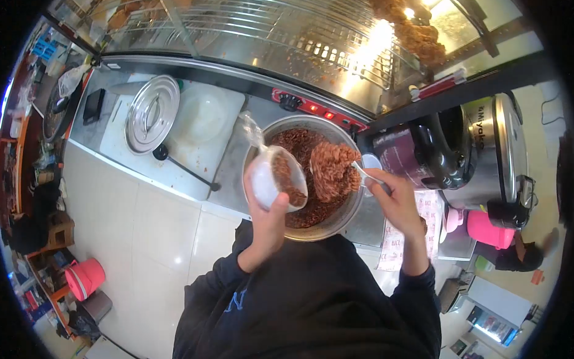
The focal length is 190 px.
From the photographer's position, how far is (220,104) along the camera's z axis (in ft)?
1.394

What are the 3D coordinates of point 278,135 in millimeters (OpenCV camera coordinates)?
(-17, -92, 393)

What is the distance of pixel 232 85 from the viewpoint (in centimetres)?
42.8

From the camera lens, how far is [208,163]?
42.7 cm

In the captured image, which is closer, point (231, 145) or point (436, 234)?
point (231, 145)

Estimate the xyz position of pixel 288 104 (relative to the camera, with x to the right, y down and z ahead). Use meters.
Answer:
(0.004, -0.165, 0.397)

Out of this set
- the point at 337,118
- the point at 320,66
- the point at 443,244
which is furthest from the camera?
the point at 443,244

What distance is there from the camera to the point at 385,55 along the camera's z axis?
37.9 centimetres

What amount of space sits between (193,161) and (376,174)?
15.54 inches

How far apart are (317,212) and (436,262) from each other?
0.533 metres

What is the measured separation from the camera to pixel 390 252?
1.582 ft

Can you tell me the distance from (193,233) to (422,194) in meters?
1.376

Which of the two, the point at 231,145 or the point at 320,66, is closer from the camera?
the point at 320,66

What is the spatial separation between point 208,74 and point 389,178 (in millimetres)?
476

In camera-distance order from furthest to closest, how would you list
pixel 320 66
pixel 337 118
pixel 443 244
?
pixel 443 244 → pixel 337 118 → pixel 320 66

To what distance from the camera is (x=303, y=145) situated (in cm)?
41.5

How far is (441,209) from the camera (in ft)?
1.737

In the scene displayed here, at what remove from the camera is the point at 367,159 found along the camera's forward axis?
0.455 metres

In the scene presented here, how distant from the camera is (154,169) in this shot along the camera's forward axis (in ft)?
1.325

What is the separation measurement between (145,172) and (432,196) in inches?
35.16

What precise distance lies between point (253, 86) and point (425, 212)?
660 mm

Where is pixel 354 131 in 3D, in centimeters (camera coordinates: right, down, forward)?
(15.9, -11.4, 42.1)

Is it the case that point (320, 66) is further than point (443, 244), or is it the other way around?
point (443, 244)
